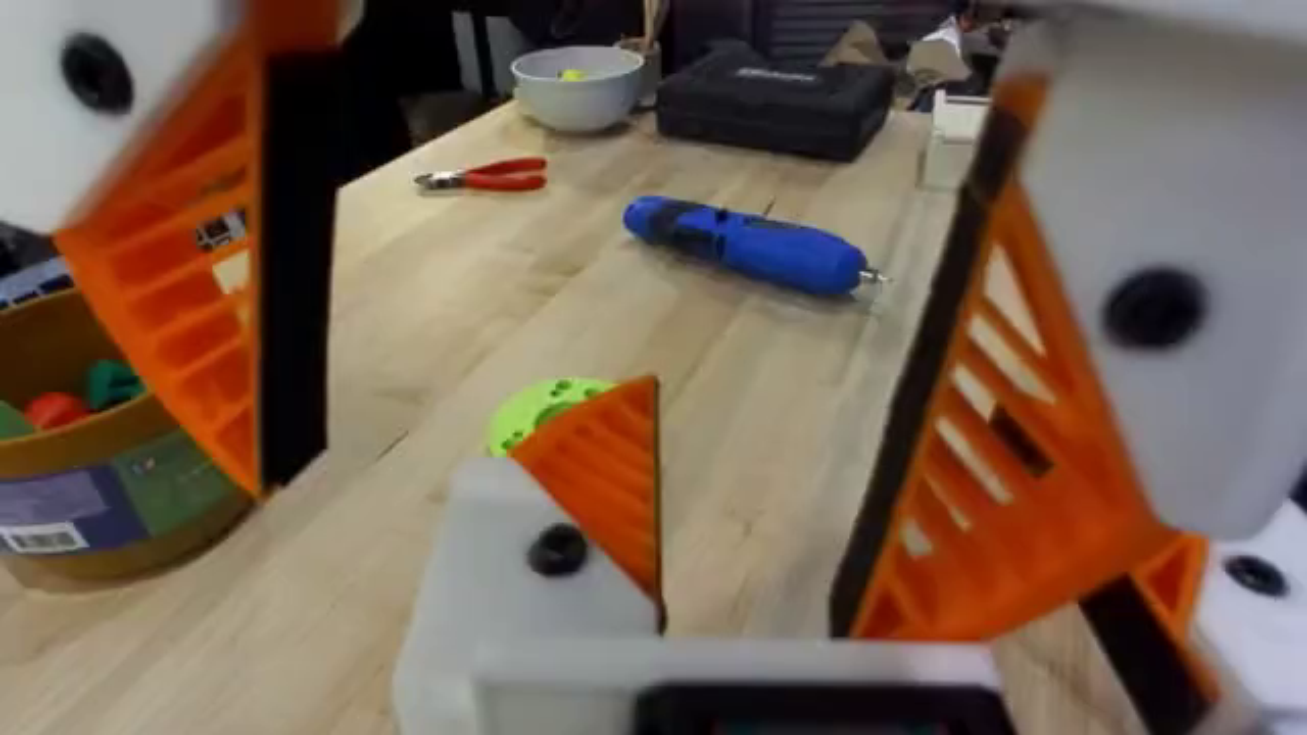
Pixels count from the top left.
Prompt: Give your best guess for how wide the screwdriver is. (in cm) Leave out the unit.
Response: 4.3

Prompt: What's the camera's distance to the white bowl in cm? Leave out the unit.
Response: 82.0

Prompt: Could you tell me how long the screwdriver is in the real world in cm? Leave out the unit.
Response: 21.6

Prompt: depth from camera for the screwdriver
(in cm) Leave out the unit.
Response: 54.2

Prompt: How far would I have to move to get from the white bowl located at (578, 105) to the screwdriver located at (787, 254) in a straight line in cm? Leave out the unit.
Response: 39.1

